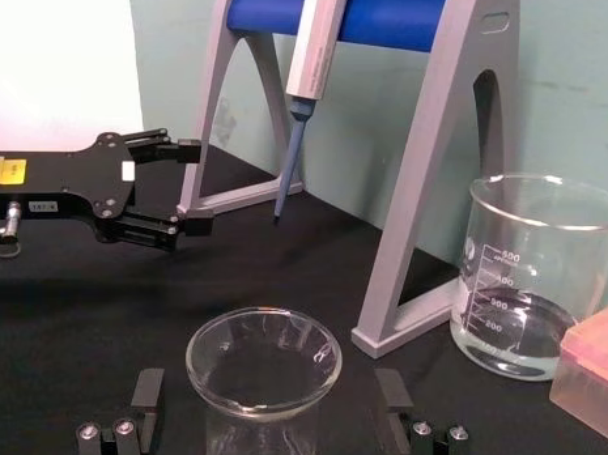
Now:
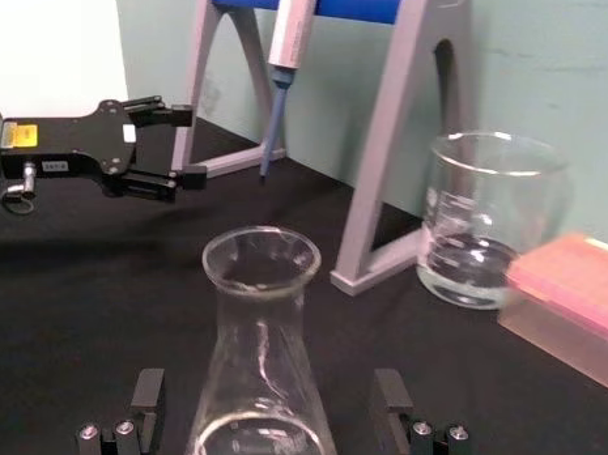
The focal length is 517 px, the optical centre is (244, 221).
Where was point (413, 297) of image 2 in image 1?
[446, 362]
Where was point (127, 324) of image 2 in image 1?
[119, 385]
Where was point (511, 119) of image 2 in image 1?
[563, 161]
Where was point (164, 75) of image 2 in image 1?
[180, 100]
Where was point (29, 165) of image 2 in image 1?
[13, 205]
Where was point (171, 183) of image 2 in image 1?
[172, 229]
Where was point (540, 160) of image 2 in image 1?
[599, 211]
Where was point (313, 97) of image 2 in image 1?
[334, 128]
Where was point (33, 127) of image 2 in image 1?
[21, 162]
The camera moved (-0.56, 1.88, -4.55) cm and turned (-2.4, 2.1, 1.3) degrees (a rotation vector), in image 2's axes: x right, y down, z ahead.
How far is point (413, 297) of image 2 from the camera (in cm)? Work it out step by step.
Match in image 1: (446, 362)
Lens distortion: small
With the camera's turn undone = (446, 362) rotated by (2.4, -2.1, -1.3) degrees = (425, 333)
Shift in y = 333 - 297 = 36 px
Pixels from centre = 333 - 221 = 112 px
Depth = (focal length * move down - pixels from centre * move ahead) / shift = (517 * 1.88 - 112 * (-4.55)) / 36 = (971.96 - (-509.6)) / 36 = 1481.56 / 36 = 41.2 cm
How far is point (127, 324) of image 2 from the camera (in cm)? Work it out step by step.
Match in image 1: (119, 385)
Lens distortion: small
With the camera's turn undone = (119, 385) rotated by (2.4, -2.1, -1.3) degrees = (104, 366)
Shift in y = 366 - 324 = 42 px
Pixels from centre = 366 - 221 = 145 px
Depth = (focal length * move down - pixels from centre * move ahead) / shift = (517 * 1.88 - 145 * (-4.55)) / 42 = (971.96 - (-659.75)) / 42 = 1631.71 / 42 = 38.9 cm
